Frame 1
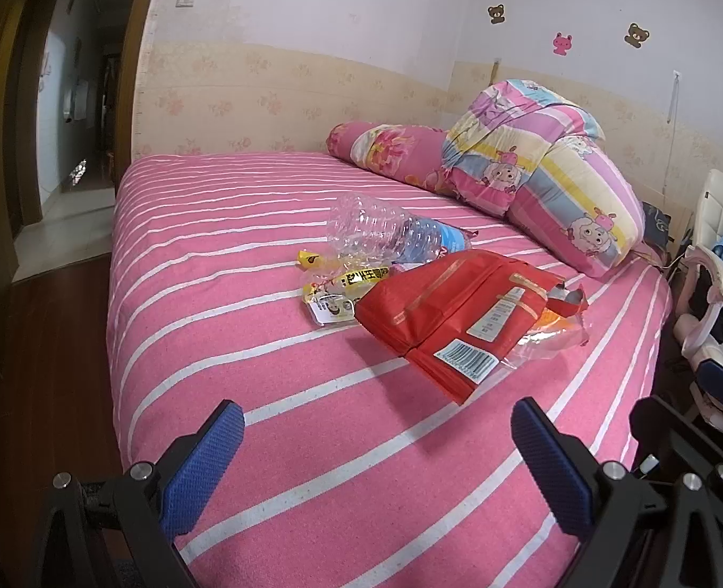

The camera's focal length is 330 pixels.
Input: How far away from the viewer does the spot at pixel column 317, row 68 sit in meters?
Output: ~1.491 m.
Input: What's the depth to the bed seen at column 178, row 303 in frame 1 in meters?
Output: ~0.306 m.
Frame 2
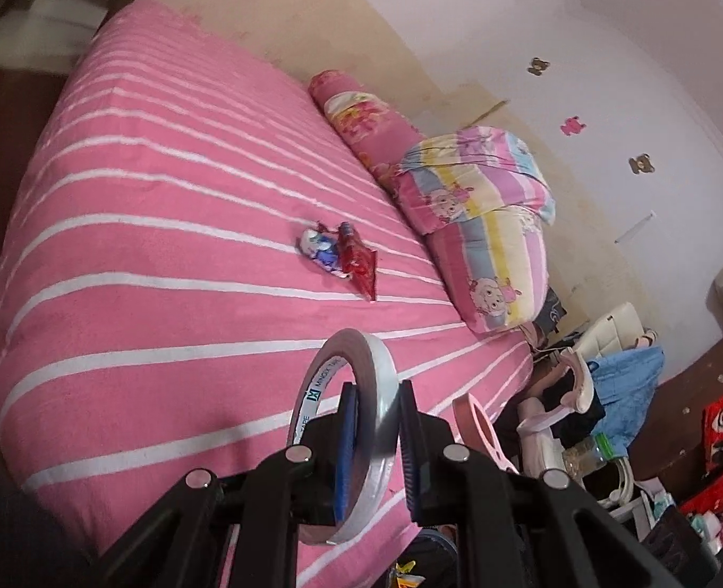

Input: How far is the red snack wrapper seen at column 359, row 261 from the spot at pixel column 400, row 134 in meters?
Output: ~0.743 m.
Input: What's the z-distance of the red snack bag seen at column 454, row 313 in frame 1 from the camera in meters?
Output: ~0.242 m.
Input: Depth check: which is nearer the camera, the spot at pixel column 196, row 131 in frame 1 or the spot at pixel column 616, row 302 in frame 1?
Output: The spot at pixel column 616, row 302 in frame 1.
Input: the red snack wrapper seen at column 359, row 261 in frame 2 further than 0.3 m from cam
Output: Yes.
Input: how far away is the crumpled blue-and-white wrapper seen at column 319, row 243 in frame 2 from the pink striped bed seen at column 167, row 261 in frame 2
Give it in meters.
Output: ~0.204 m.
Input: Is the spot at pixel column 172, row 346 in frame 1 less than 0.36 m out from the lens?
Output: Yes.
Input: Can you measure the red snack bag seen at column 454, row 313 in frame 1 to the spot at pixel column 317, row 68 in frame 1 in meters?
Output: ~1.805 m.
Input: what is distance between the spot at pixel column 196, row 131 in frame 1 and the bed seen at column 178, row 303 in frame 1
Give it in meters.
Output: ~1.427 m.
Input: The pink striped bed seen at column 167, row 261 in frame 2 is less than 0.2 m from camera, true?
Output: No.
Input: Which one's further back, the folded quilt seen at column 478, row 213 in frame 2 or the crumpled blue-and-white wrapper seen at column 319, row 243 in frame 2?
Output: The folded quilt.
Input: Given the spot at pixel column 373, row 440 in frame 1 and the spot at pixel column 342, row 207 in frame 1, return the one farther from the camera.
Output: The spot at pixel column 342, row 207 in frame 1.
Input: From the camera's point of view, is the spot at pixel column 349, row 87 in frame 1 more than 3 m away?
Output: No.
